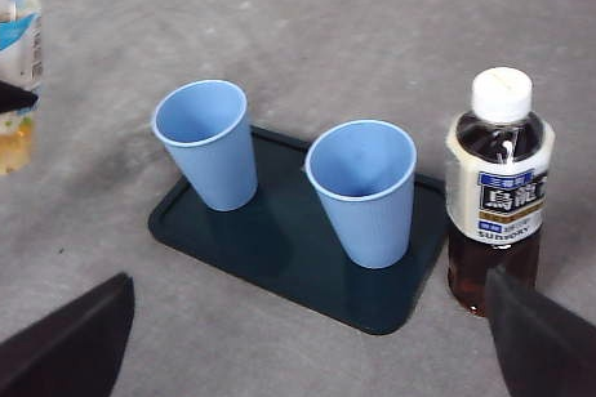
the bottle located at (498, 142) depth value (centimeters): 33.4
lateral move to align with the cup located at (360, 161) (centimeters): 4.2 right
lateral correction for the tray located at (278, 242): left
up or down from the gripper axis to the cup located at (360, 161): down
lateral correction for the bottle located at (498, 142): right
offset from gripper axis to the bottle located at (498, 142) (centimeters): 10.8 right, 4.5 down
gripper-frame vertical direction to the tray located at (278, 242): down
